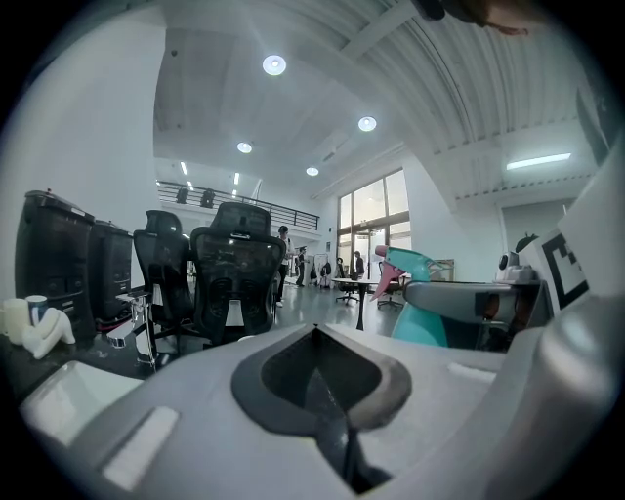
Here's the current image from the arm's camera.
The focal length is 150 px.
Query: Of the two, point (251, 156) and the bottle, which one is farther back?
Result: point (251, 156)
